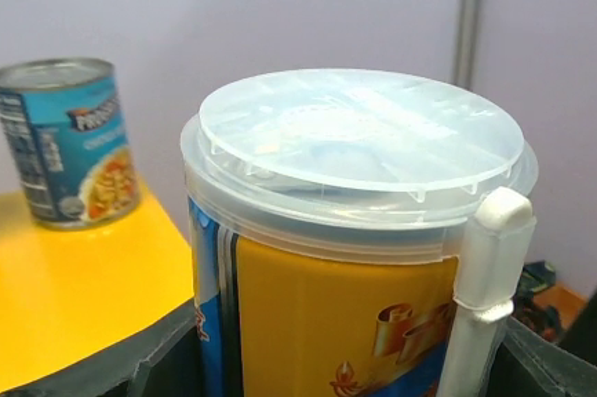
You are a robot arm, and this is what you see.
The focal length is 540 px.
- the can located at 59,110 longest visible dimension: 0.13 m
